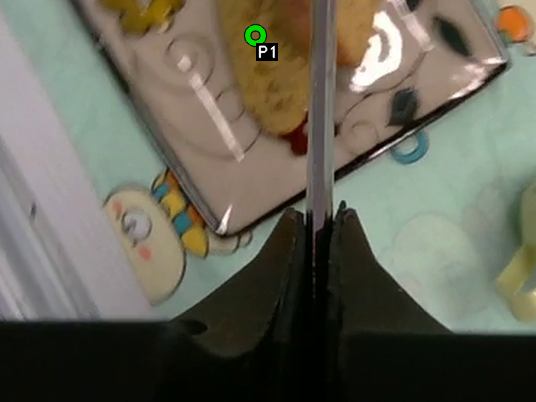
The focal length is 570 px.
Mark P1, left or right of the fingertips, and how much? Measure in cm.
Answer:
left by 4.9
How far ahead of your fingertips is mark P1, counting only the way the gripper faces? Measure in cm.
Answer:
17.8
